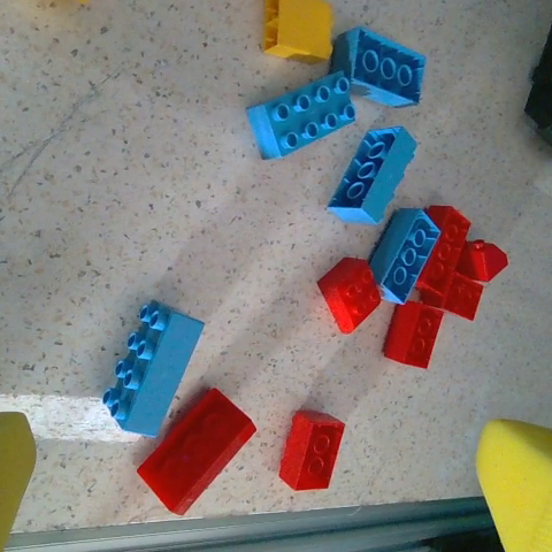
Gripper fingertips — closer to the red lego at column 213, row 431 or the long blue brick at column 366, row 190?
Answer:
the red lego
